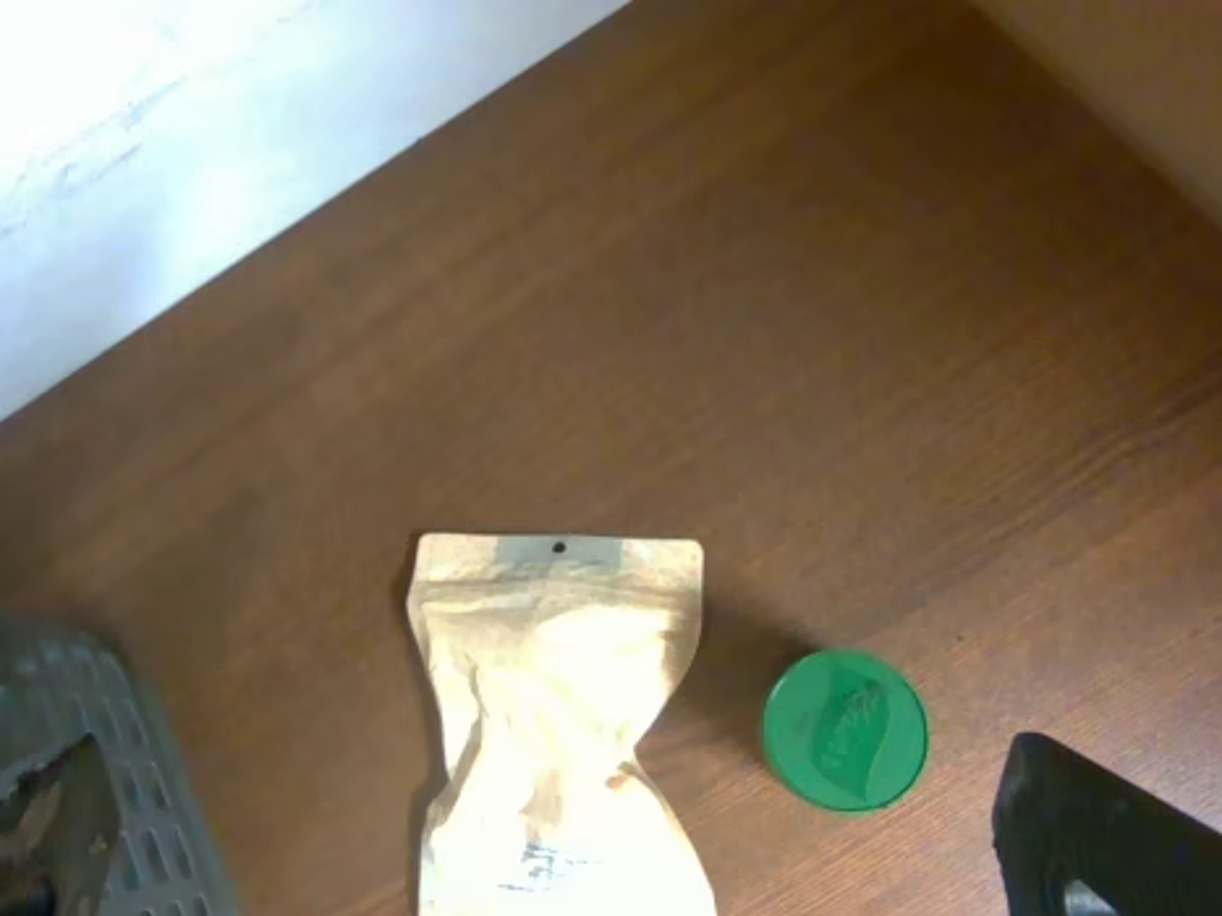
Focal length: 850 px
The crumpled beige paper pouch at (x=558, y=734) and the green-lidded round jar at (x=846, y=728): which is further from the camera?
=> the crumpled beige paper pouch
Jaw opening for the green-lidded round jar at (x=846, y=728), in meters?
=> 0.065 m
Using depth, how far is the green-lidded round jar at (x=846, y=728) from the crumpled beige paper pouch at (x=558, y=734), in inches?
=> 5.3 in
